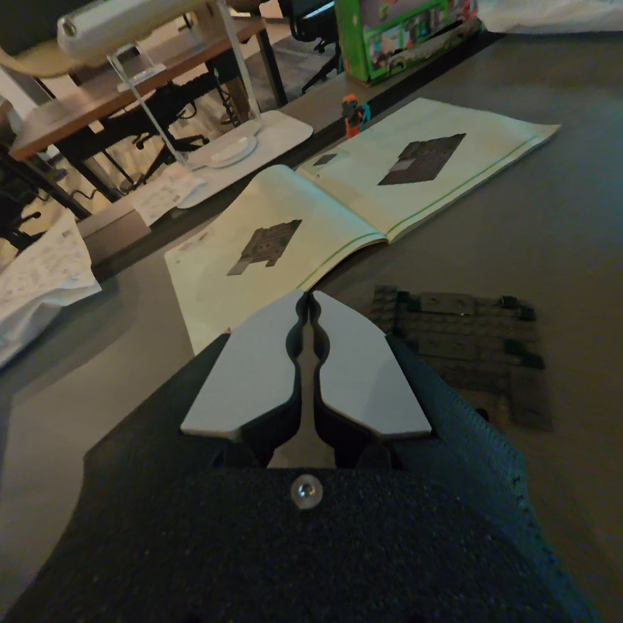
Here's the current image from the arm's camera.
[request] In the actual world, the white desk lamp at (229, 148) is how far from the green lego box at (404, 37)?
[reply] 11.8in
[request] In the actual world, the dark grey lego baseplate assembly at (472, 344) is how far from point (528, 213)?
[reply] 5.2in
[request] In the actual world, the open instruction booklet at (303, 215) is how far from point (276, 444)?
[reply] 8.4in
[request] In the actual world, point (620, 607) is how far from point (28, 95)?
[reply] 194.1in
